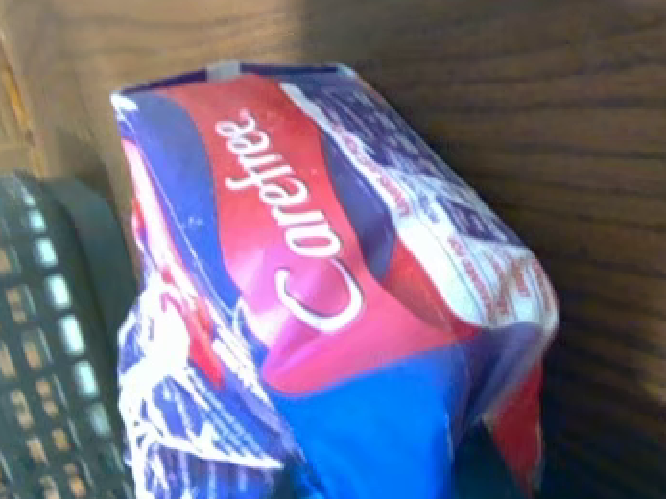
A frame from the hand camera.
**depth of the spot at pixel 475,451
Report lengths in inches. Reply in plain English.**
From the viewpoint of this photo, the spot at pixel 475,451 is 3.1 inches away.

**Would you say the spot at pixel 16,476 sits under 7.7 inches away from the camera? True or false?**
false

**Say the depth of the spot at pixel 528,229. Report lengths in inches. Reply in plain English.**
The scene depth at the spot at pixel 528,229 is 4.5 inches.

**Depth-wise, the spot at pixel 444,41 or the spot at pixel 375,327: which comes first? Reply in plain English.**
For the spot at pixel 444,41 versus the spot at pixel 375,327, closer to the camera is the spot at pixel 375,327.

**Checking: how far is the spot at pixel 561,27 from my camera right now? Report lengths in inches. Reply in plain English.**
The range from the camera to the spot at pixel 561,27 is 3.8 inches.

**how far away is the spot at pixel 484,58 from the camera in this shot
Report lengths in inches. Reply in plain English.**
The camera sees the spot at pixel 484,58 at a depth of 4.4 inches.

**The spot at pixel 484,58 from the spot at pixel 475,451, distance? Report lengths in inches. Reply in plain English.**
The distance from the spot at pixel 484,58 to the spot at pixel 475,451 is 2.8 inches.

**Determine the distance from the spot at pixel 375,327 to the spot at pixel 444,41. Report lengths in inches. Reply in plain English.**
The real-world distance between the spot at pixel 375,327 and the spot at pixel 444,41 is approximately 2.5 inches.

